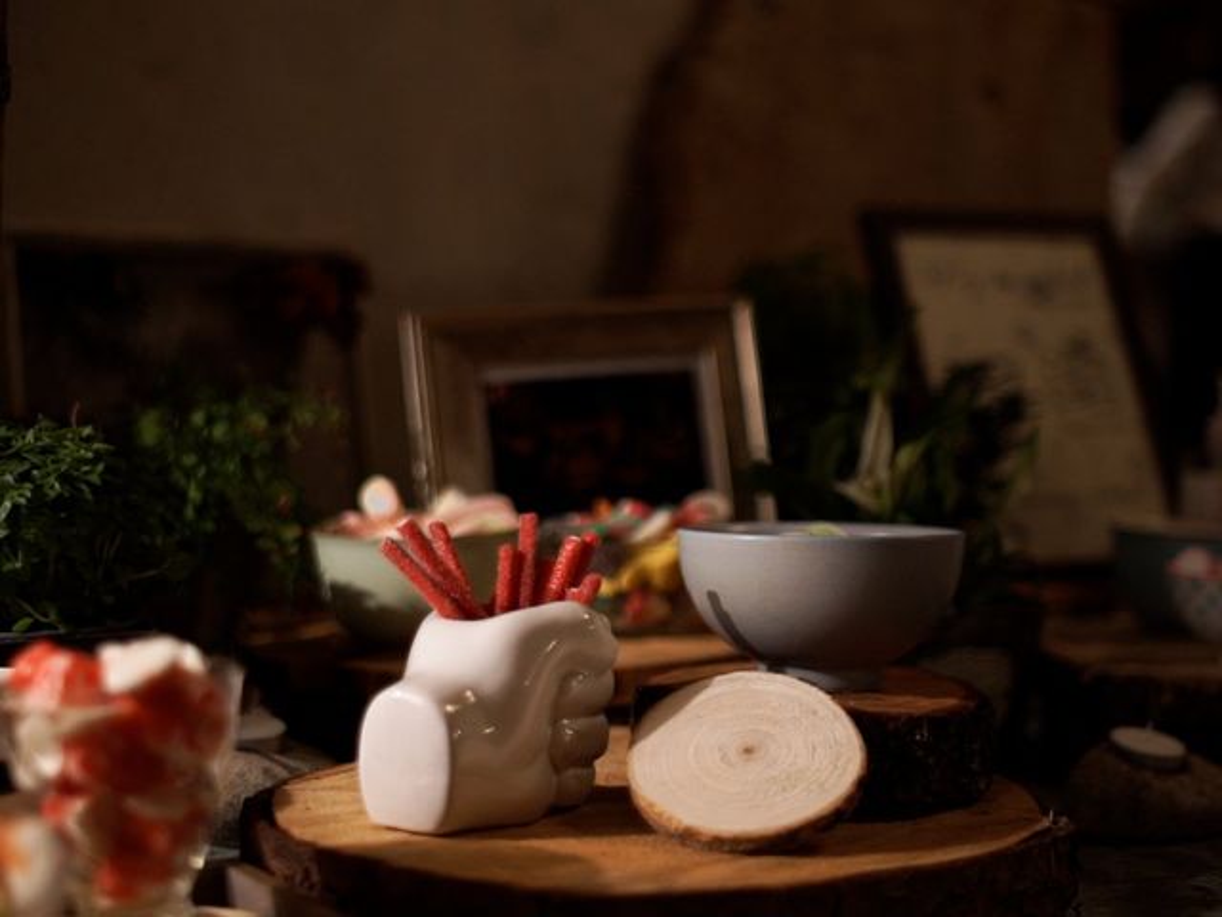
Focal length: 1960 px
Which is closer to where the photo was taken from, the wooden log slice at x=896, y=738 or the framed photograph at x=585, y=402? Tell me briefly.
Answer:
I'd say the wooden log slice.
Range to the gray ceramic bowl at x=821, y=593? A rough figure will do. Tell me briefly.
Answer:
Somewhere near 952 mm.
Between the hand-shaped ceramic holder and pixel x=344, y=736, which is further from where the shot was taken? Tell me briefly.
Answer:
Pixel x=344, y=736 lies farther out.
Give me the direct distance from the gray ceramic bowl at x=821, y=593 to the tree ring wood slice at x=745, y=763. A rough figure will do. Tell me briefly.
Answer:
Just about 102 mm.
